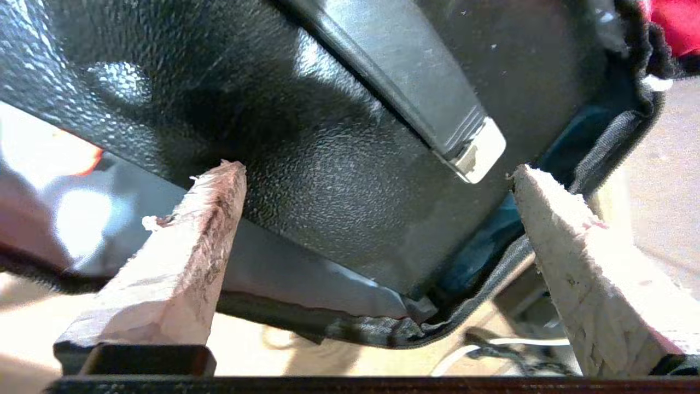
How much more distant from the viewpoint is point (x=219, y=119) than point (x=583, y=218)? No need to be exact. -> 4 cm.
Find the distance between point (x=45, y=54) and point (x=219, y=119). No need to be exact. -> 5 cm.
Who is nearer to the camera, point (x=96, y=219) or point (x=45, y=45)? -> Point (x=45, y=45).
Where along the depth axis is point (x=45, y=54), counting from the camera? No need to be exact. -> 11 cm.
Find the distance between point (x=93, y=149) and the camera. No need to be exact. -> 12 cm.
